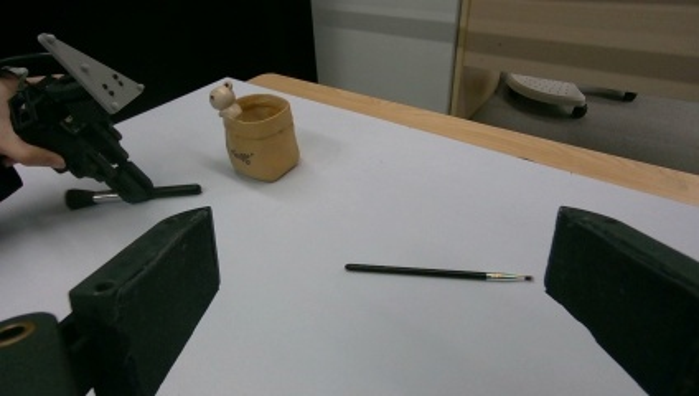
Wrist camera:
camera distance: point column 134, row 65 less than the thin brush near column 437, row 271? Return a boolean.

false

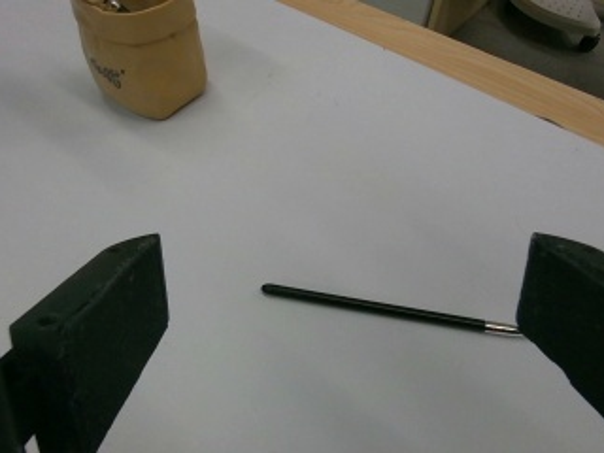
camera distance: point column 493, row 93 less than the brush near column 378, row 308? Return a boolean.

false

